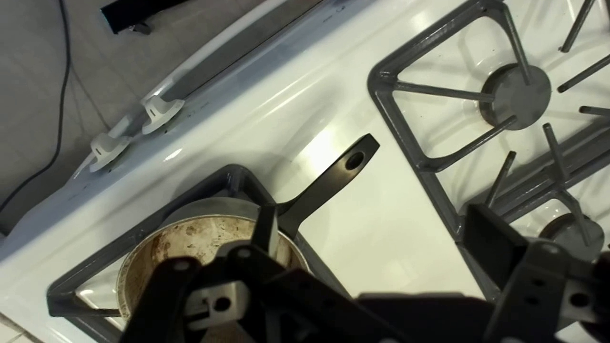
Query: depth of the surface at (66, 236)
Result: 34.6 centimetres
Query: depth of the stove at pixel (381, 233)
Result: 40.5 centimetres
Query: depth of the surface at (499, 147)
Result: 40.1 centimetres
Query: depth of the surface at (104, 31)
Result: 110.8 centimetres
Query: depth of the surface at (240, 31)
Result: 43.3 centimetres
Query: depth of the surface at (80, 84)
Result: 116.0 centimetres
